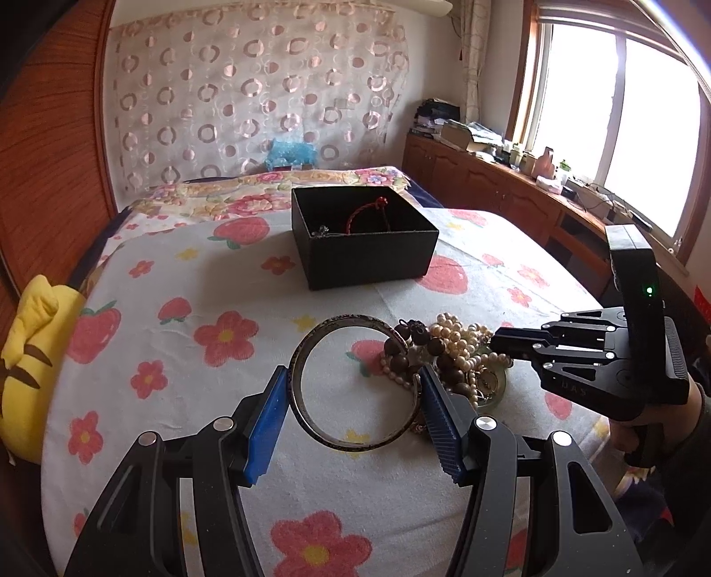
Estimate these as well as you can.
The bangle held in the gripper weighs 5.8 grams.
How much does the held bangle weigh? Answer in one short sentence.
The held bangle weighs 5.8 grams.
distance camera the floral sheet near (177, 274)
25.0 cm
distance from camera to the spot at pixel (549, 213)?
107.2 cm
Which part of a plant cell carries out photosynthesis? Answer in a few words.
The chloroplast
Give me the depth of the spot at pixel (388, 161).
213.0 cm
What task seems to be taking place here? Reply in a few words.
Sorting jewelry into a box
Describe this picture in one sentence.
A gripper holds a round bangle above a bed with a flower and strawberry print sheet, where a black open box and a pile of beaded jewelry sit near another handheld gripper.
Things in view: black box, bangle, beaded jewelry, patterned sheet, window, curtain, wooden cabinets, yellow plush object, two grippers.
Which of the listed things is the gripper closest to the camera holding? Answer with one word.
Bangle
